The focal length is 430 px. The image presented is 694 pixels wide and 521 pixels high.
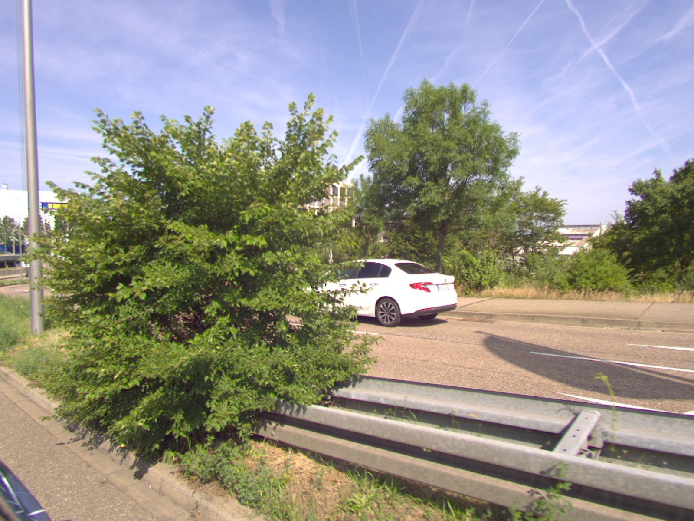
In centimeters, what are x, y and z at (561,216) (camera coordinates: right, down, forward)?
(1309, -260, 2647)

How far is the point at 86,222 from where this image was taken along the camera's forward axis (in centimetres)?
370

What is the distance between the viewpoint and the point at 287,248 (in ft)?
11.1

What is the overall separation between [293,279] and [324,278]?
253 mm

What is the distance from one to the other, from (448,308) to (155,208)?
6293 millimetres

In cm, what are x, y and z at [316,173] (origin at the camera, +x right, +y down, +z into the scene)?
(-27, -74, 378)

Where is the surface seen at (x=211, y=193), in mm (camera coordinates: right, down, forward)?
(-1167, -560, 3719)

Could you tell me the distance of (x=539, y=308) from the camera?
35.1ft

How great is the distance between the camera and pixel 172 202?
348cm

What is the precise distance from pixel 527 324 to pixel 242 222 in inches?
314

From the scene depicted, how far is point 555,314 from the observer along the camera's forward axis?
9.70m

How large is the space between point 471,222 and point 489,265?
209 centimetres

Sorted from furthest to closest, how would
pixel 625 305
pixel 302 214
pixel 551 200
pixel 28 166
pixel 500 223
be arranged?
1. pixel 551 200
2. pixel 500 223
3. pixel 625 305
4. pixel 28 166
5. pixel 302 214

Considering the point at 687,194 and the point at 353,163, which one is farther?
the point at 687,194

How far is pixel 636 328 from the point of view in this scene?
860cm

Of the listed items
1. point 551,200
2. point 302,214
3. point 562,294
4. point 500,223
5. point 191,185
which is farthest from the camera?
point 551,200

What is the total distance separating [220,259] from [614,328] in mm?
8461

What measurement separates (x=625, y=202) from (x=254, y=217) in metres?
18.7

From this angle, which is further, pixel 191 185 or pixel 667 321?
pixel 667 321

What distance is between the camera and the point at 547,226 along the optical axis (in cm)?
2782

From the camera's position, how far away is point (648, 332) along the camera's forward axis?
809cm

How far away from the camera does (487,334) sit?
27.5 feet

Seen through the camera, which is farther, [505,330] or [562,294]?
[562,294]
